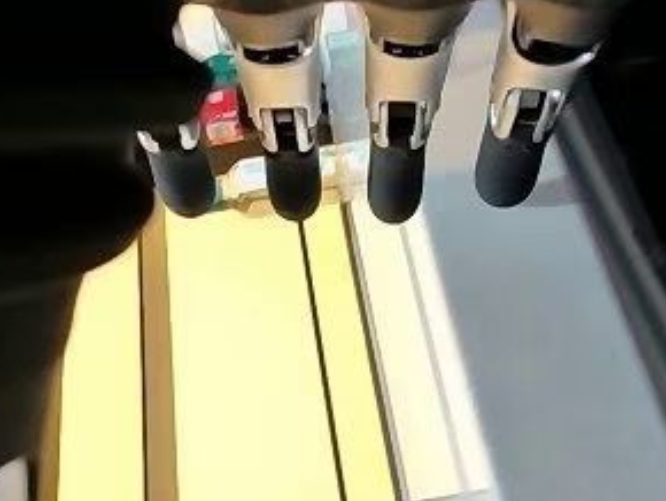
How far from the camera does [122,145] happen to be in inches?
2.72

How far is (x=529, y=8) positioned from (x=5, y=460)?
95 mm

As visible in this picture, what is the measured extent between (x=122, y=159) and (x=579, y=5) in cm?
6.7

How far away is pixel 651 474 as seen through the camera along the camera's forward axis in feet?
0.500

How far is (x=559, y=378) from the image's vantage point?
0.543ft

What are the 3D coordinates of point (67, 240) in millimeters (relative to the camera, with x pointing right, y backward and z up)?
(-23, -64, 1)

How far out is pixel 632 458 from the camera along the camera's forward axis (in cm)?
15.5

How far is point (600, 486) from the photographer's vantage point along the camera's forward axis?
0.153m

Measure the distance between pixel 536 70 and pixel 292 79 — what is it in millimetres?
46

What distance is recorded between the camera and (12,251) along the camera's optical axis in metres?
0.060

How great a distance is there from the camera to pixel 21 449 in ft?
0.229

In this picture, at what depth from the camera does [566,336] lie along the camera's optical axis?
0.566ft

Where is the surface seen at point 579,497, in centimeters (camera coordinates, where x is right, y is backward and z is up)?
(5.3, -15.2, -5.3)

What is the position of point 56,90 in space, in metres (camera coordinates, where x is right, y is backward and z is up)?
(-0.022, -0.061, 0.012)

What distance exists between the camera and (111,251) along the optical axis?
0.068 meters
